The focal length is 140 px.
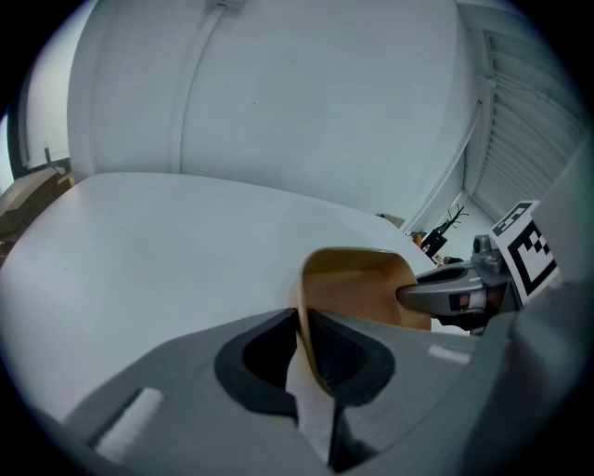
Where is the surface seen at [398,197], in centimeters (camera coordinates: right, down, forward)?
(68.4, -29.5, 82.5)

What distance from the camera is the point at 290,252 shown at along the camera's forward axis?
22.9 centimetres

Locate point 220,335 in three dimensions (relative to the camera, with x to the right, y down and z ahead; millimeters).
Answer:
(-41, 49, 59)

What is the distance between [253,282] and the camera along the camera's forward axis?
6.62 inches

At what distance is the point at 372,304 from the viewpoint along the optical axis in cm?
15.1

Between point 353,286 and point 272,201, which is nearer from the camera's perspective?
point 353,286

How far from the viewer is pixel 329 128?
1.215ft

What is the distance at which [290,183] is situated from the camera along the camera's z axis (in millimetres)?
456

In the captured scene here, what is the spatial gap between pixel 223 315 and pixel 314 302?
9.6 cm

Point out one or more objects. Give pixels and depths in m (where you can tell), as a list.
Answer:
- counter [167,242]
- tan container [357,290]: 0.152 m

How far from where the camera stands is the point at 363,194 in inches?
25.87

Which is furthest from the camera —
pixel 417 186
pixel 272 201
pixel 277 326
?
pixel 417 186

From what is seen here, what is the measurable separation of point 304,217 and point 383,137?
526 millimetres

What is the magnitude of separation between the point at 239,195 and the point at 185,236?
0.162 metres

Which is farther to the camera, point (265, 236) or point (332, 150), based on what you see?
point (332, 150)

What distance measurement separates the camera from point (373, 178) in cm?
60.4

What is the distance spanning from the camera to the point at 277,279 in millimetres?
185

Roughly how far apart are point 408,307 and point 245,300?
0.202 metres
